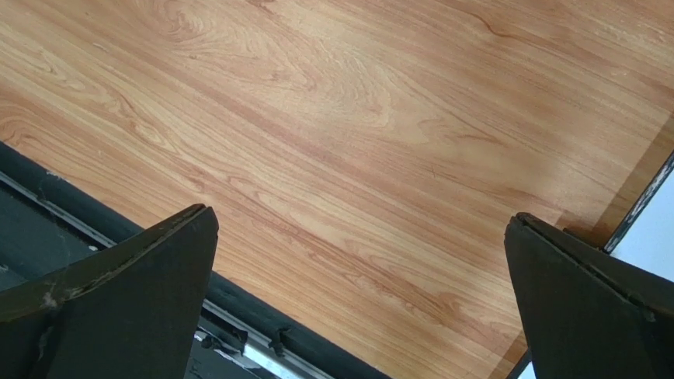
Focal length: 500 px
For point column 366, row 361 versus point column 605, row 286, the deeper object is point column 366, row 361.
In the comparison between point column 500, row 327 and point column 597, row 103, the closer to the camera is point column 597, row 103.
The vector from point column 366, row 361 to point column 397, row 43 has a length of 229 mm.
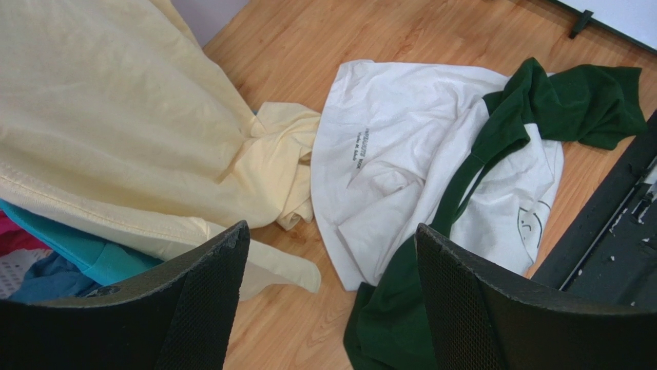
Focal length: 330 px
For point column 161, row 92 versus point column 277, row 60, the deeper object is point column 277, row 60.
In the comparison between point column 245, row 229 and point column 240, row 179, the closer to the camera is point column 245, row 229.
The vector from point column 110, row 169 to point column 240, row 179 has a length of 213 mm.
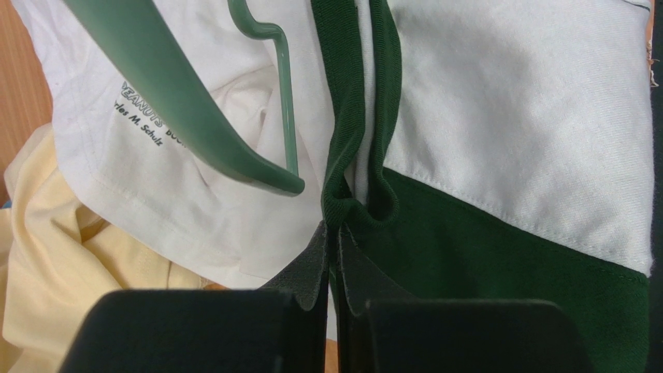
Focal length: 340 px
For point column 541, row 156 versus point column 480, row 213, the deeper object is point column 480, row 213.
In the comparison between point column 20, row 223 and point column 437, row 100, the closer to the camera is point column 437, row 100.
The vector from point column 437, row 100 to point column 580, row 200 has a length of 77 mm.
